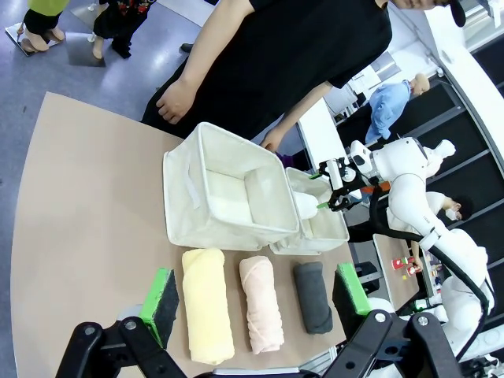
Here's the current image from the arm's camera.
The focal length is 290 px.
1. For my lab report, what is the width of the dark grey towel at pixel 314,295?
3.2 inches
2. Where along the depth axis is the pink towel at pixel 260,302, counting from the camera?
22.6 inches
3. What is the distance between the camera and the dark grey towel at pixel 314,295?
28.6 inches
